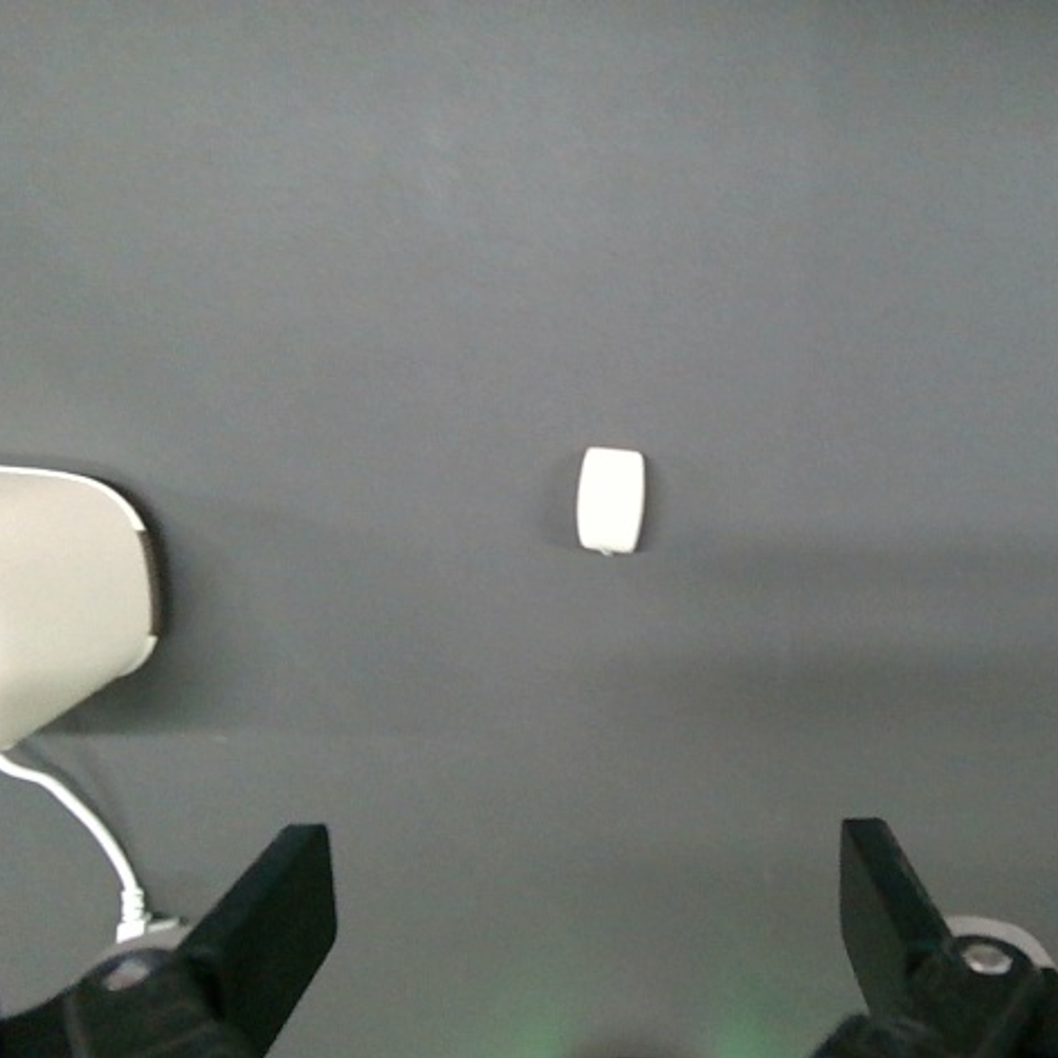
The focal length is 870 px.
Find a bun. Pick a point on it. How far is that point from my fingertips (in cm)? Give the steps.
Where the fingertips would meet: at (590, 877), depth ≈ 16.4 cm
Bun: at (612, 502), depth ≈ 51.5 cm
Forward = object depth - fingertip depth = 51.5 - 16.4 = 35.1 cm
Right of the fingertips ≈ -0.9 cm
Down from the fingertips ≈ -9.0 cm
Total distance = √(forward² + right² + down²) = √(35.1² + (-0.9)² + (-9.0)²) = 36.2 cm
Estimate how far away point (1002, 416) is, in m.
0.529
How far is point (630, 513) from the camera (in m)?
0.518
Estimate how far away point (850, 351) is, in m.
0.520
